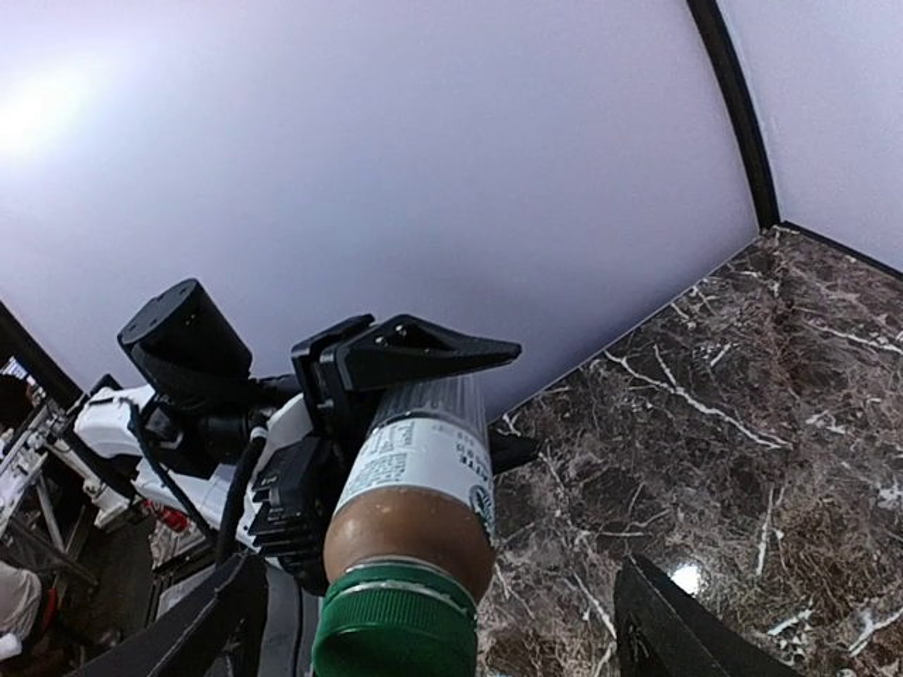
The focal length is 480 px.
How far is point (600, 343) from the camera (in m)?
0.683
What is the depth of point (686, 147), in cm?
57.6
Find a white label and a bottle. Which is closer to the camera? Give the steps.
White label: at (415, 452), depth: about 15.7 cm
Bottle: at (409, 556), depth: about 12.0 cm
Comparison: 12.0 < 15.7
Answer: bottle
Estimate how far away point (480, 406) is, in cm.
22.0
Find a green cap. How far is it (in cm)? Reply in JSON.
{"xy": [397, 619], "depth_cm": 9.7}
